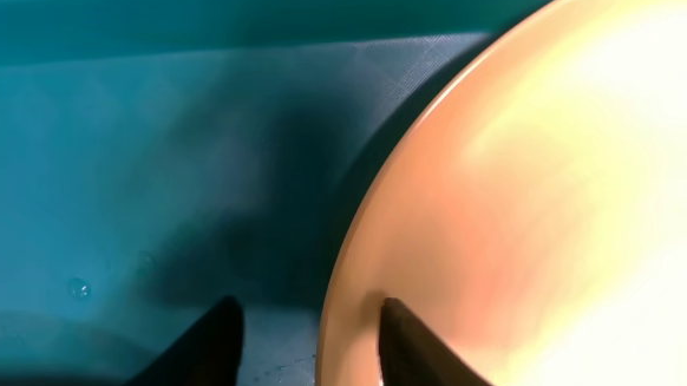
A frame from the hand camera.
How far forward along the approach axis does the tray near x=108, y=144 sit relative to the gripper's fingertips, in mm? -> ~27 mm
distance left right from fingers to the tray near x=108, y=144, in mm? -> left by 55 mm
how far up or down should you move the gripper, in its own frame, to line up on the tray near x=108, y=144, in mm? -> up by 35 mm
